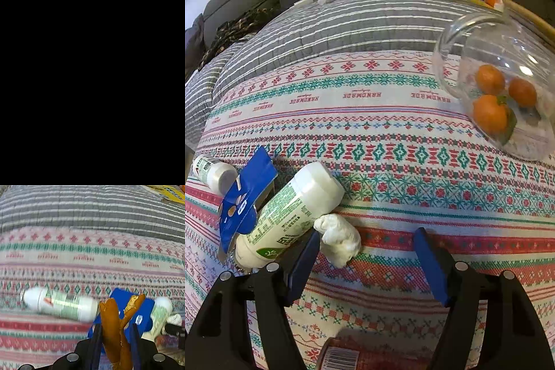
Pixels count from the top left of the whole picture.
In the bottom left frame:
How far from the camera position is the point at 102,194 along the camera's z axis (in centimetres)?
36.3

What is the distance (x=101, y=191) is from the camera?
14.59 inches

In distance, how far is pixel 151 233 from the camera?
0.368m

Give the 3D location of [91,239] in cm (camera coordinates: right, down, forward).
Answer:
(-0.4, -8.1, 32.4)

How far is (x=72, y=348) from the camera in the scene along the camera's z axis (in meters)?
0.204

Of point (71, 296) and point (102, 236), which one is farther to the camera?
point (102, 236)

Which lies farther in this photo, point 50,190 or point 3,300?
point 50,190

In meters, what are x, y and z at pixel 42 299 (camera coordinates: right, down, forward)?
(-0.071, 0.029, 0.207)

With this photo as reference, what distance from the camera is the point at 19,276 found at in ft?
0.857

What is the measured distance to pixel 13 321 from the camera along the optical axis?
0.699ft

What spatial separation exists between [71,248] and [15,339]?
0.198 metres

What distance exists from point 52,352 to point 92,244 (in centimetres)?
22.1

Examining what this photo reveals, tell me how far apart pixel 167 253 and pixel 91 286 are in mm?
213

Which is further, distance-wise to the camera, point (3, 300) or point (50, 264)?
point (50, 264)

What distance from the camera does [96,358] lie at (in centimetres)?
8.1

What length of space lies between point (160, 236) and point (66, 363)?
390 mm

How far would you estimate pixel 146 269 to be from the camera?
31.0 centimetres
